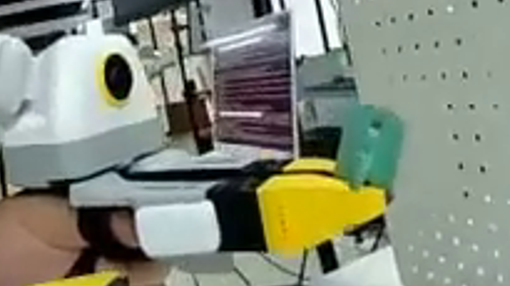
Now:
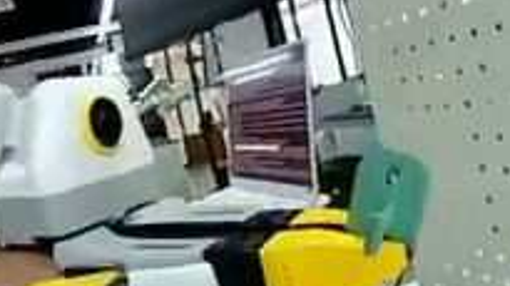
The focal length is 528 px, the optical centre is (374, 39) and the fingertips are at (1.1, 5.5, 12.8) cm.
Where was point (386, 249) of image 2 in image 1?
[367, 193]
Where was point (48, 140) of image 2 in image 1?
[66, 92]
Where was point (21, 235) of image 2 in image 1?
[36, 179]
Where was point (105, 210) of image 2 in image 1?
[115, 156]
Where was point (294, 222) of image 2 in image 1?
[287, 169]
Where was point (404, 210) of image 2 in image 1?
[383, 159]
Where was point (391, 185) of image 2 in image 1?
[373, 136]
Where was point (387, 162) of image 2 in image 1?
[369, 117]
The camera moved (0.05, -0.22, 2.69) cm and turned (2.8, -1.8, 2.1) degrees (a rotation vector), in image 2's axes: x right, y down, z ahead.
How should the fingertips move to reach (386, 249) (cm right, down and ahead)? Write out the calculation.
Same point in image 1: (367, 193)
Lens distortion: too large to triangulate
Depth ≈ 16.5 cm
Right of the camera ≈ 0.4 cm
Down from the camera ≈ 7.0 cm
Offset = (right, down, depth) − fingertips = (0.4, 7.0, 16.5) − (1.1, 5.5, 12.8) = (-0.7, 1.5, 3.7) cm
Would closing now pinch that exact spot? no
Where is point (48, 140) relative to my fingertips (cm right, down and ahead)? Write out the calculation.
Same point in image 1: (66, 92)
Lens distortion: too large to triangulate
Depth ≈ 17.5 cm
Right of the camera ≈ -12.7 cm
Down from the camera ≈ 3.9 cm
Offset = (right, down, depth) − fingertips = (-12.7, 3.9, 17.5) − (1.1, 5.5, 12.8) = (-13.8, -1.6, 4.7) cm
Would closing now pinch that exact spot? no
